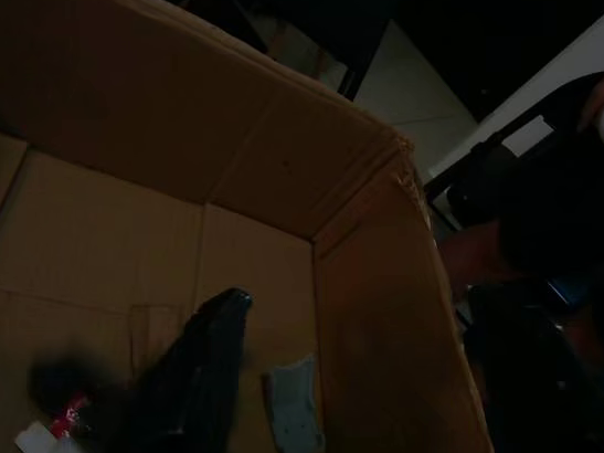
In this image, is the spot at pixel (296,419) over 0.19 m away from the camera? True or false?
true
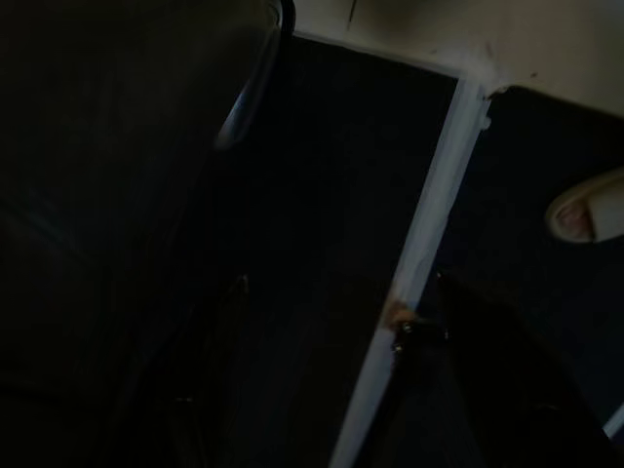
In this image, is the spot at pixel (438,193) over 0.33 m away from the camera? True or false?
true
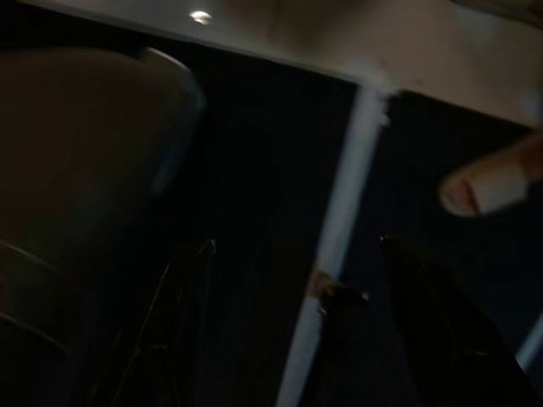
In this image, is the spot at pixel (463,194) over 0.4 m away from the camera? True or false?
true
